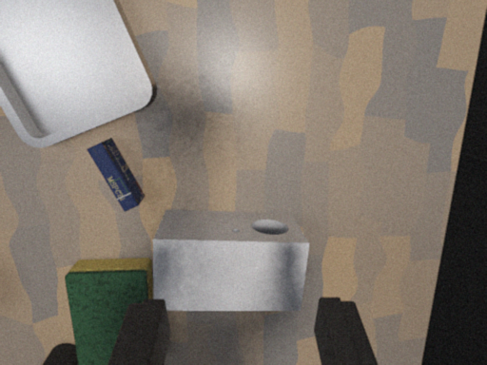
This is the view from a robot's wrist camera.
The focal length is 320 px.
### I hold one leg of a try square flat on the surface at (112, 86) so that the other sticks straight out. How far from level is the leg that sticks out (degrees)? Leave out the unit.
90

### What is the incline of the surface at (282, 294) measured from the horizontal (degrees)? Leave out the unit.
0

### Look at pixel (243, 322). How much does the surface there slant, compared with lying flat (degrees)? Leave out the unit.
0

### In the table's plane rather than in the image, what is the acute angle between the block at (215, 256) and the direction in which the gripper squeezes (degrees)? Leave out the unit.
4

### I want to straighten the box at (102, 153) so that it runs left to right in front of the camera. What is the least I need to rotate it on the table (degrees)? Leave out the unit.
66

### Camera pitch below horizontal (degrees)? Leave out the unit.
73

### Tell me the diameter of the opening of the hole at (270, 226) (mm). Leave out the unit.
28

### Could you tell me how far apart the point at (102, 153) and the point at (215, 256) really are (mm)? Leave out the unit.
106

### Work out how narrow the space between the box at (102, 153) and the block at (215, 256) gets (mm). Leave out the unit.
20

